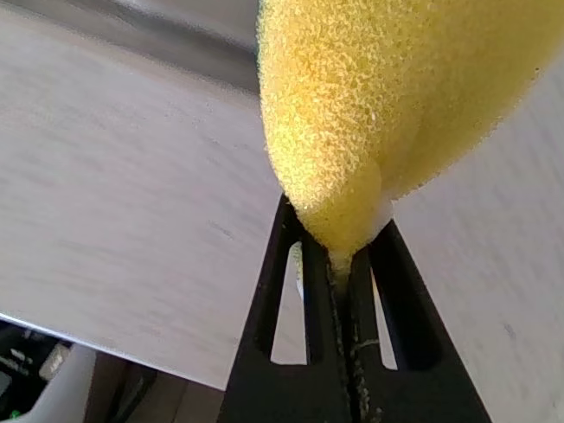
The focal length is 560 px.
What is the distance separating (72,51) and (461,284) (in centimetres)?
15.0

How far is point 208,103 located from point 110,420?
1149mm

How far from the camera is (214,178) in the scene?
18.6 cm

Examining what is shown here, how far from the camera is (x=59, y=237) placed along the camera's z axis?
0.616 feet

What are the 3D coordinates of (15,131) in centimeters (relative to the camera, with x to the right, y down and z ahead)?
(-8.6, -2.6, 17.8)

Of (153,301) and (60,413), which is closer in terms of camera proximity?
(153,301)

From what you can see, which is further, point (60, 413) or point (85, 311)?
point (60, 413)

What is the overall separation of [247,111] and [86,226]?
6.6 cm

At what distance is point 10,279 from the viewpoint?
0.190m

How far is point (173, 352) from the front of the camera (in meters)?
0.199

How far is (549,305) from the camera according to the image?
0.191 metres

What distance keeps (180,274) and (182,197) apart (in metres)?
0.027

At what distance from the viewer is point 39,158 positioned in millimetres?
181

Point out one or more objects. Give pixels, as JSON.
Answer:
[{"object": "yellow sponge", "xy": [404, 55]}]

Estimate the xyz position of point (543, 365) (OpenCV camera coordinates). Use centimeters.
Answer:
(9.2, 5.4, 19.5)

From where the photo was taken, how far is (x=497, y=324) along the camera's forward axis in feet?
0.638

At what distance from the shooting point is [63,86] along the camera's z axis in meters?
0.176
